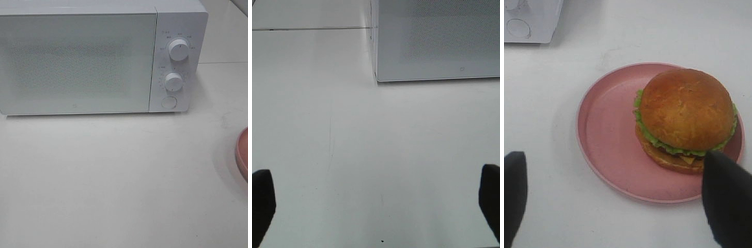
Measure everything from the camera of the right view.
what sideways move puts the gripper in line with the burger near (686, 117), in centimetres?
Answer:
7.6 cm to the right
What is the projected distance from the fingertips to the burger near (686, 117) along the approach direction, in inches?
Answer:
7.6 in
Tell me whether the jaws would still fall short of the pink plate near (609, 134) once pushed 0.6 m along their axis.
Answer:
No
